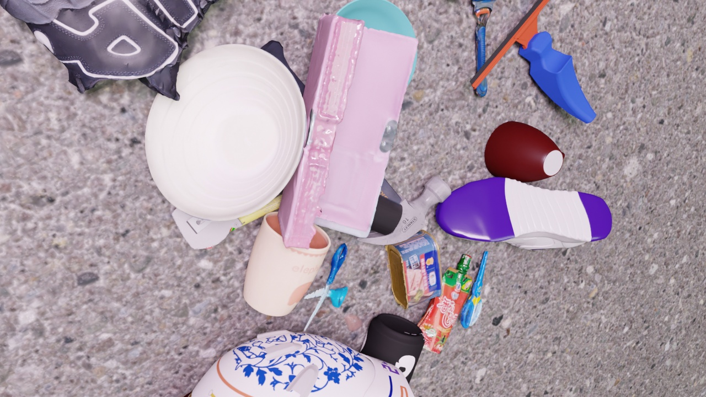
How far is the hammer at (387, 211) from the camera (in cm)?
61.9
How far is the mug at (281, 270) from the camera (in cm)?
61.0
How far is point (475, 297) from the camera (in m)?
0.78
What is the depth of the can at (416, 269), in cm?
70.8
